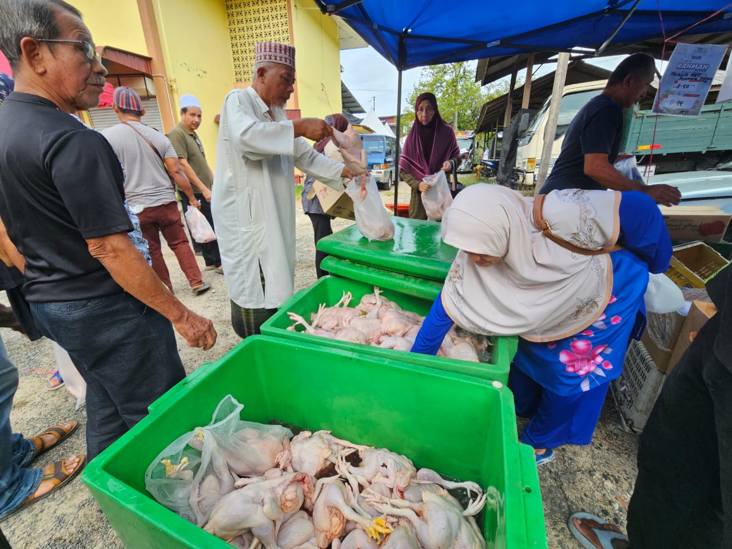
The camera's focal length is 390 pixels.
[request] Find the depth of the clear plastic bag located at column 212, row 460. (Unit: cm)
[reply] About 99.4 centimeters.
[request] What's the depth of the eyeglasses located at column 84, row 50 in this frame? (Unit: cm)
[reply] About 101.4 centimeters.
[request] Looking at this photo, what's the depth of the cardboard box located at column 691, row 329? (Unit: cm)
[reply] About 148.4 centimeters.
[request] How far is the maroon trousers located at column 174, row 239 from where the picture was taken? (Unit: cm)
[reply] About 290.0 centimeters.
